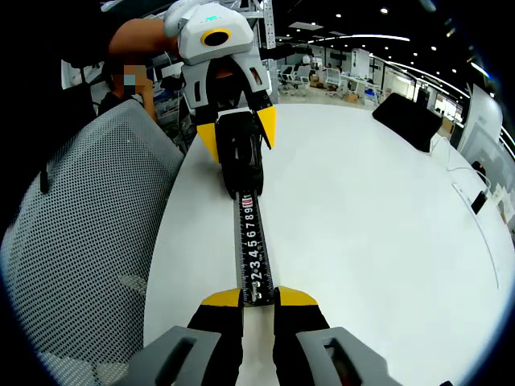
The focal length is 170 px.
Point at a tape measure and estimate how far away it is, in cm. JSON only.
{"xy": [256, 285], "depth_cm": 11.8}
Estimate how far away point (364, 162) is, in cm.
23.9
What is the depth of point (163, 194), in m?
0.242
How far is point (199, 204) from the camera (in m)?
0.199
